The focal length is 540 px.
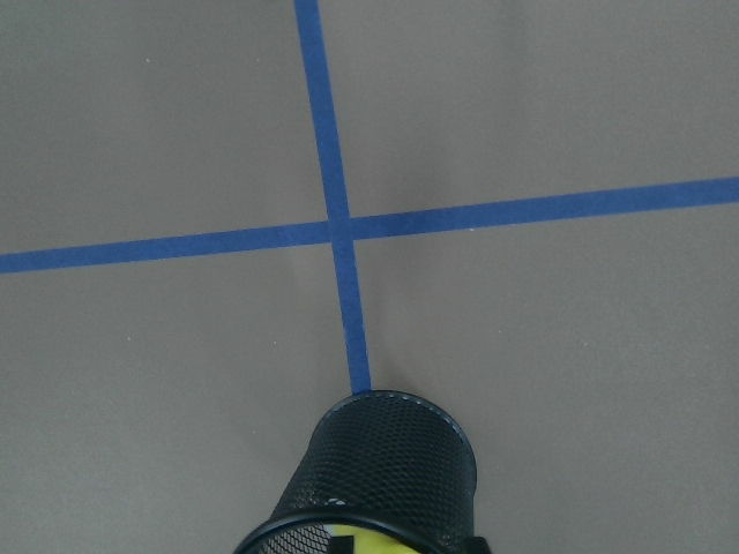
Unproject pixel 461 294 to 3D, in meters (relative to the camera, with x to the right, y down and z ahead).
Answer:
(0.041, 0.007, 0.237)

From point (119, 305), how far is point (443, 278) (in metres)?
0.162

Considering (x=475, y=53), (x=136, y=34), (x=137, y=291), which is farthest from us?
(x=137, y=291)

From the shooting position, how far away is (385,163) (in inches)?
9.09

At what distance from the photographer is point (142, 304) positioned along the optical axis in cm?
26.7

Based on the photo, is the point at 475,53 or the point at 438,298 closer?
the point at 475,53

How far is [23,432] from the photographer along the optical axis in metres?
0.298

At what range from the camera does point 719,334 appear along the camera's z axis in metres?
0.221

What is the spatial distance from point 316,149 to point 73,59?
122mm

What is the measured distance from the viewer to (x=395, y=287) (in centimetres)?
24.2

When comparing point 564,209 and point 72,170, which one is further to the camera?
point 72,170

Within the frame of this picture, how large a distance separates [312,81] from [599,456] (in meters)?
0.209

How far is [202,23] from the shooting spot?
232 mm

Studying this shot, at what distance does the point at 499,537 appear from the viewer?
26.0 cm

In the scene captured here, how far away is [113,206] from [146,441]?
4.90 inches

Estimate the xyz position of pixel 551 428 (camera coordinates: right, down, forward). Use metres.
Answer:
(0.082, 0.068, 0.243)

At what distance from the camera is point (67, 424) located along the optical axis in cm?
29.1

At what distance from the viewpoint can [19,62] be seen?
25.1 centimetres

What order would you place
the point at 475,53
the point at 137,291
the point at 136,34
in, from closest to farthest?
1. the point at 475,53
2. the point at 136,34
3. the point at 137,291

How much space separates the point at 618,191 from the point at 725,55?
0.061 m

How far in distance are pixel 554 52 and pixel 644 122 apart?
0.045 metres

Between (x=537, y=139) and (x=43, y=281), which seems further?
(x=43, y=281)

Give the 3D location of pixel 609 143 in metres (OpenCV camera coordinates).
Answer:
(0.095, -0.054, 0.213)
